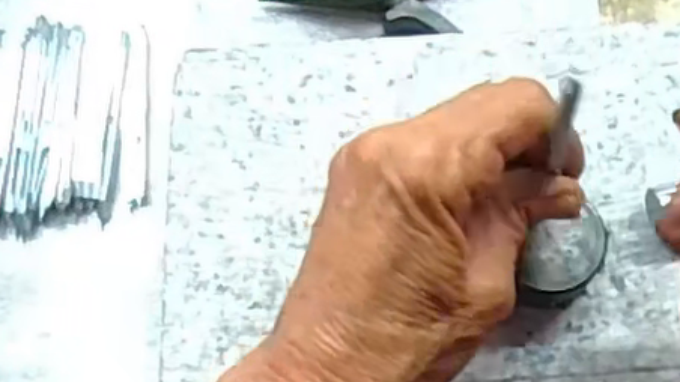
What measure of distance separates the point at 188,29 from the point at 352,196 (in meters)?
0.231

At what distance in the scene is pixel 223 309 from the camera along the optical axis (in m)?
0.312

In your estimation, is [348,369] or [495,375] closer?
[348,369]

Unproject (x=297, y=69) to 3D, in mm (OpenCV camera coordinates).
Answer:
(-16, -46, 344)

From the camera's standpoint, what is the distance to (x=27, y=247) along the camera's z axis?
0.404m

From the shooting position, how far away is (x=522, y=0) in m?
0.441

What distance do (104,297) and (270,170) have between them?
0.113m

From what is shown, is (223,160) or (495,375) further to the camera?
(223,160)

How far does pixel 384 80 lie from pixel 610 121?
85 millimetres

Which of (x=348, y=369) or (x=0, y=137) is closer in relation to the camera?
(x=348, y=369)

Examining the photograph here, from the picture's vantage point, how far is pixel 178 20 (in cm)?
44.3

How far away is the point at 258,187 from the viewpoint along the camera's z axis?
32.8 cm

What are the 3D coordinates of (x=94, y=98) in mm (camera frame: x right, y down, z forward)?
(-112, -43, 423)

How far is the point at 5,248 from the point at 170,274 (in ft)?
0.402

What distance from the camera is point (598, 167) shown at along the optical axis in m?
0.324

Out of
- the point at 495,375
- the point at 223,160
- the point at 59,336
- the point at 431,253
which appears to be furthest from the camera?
the point at 59,336

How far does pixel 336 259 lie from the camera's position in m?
0.238

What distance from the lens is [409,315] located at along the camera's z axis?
23.2 centimetres

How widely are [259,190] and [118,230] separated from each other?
107mm

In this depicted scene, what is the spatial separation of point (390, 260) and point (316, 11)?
0.781 feet

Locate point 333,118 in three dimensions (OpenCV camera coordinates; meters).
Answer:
(-0.002, -0.027, 0.336)

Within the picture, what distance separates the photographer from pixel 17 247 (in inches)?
15.91

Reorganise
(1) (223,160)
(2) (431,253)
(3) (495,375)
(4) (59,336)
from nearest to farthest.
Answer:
(2) (431,253), (3) (495,375), (1) (223,160), (4) (59,336)
